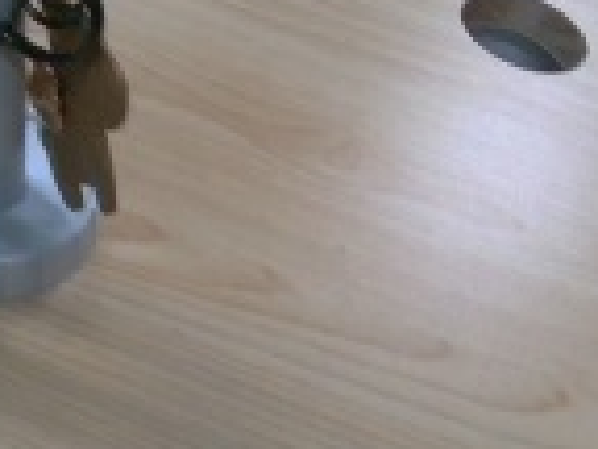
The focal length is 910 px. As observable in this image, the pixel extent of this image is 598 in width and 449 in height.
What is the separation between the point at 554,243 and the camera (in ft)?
0.924

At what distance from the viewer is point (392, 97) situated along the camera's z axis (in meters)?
0.311

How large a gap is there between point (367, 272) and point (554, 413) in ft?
0.204

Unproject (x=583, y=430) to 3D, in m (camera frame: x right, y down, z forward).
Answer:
(0.073, 0.054, 0.237)

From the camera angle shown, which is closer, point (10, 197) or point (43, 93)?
point (43, 93)

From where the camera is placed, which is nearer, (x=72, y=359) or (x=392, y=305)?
(x=72, y=359)

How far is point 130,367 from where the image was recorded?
21.6cm

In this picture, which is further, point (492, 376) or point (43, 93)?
point (492, 376)

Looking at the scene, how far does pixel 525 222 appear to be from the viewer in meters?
0.284

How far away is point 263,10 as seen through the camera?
32.7 centimetres

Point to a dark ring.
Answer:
[85, 6]

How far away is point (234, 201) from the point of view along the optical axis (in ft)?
0.860

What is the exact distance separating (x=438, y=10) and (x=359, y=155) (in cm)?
9.5

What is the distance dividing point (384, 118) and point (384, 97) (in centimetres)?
1.1

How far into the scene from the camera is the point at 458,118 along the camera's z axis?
0.312m

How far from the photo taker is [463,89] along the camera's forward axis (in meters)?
0.324

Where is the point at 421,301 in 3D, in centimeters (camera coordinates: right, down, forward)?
(3.3, 2.2, 25.3)

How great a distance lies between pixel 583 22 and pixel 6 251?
0.834 feet
